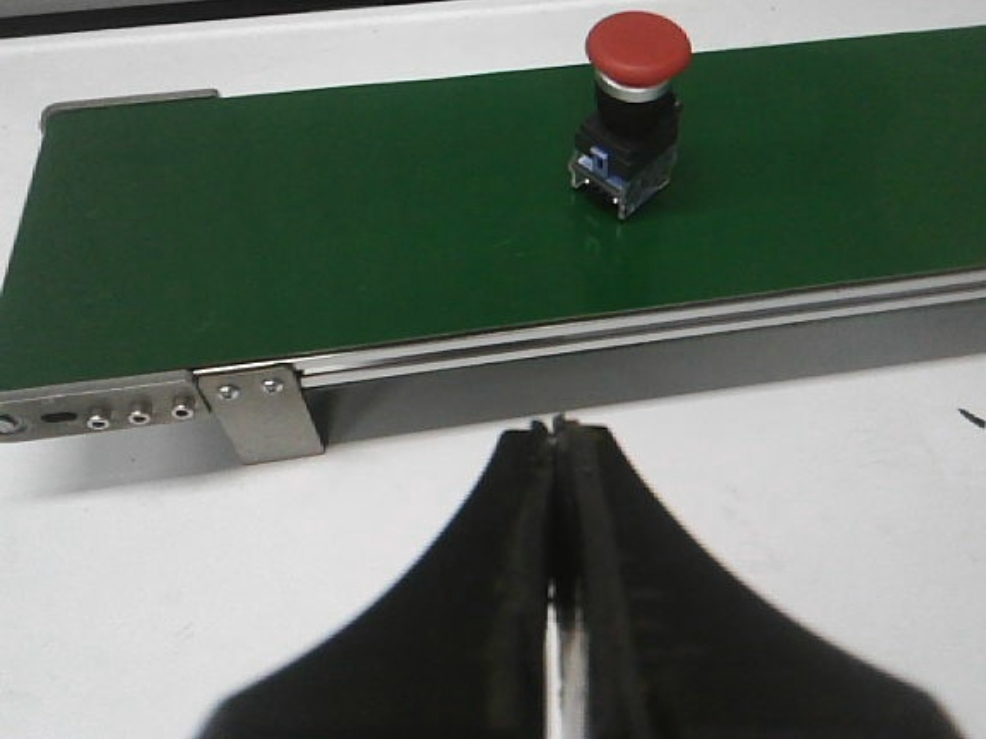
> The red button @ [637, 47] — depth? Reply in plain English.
By my estimate, the red button @ [637, 47] is 29.0 centimeters from the camera.
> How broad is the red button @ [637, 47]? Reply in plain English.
The width across the red button @ [637, 47] works out to 3.6 centimeters.
